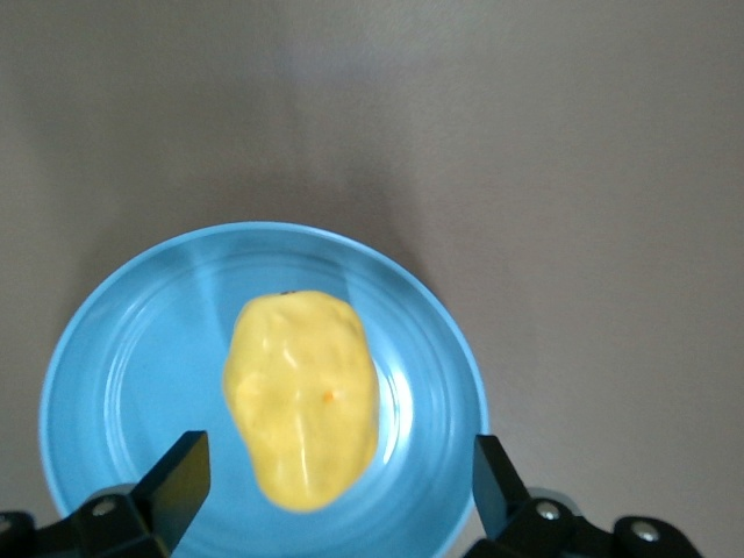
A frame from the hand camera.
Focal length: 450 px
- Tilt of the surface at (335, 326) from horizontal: 51°
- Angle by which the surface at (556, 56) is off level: 0°
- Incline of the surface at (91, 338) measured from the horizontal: 39°
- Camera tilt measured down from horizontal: 80°
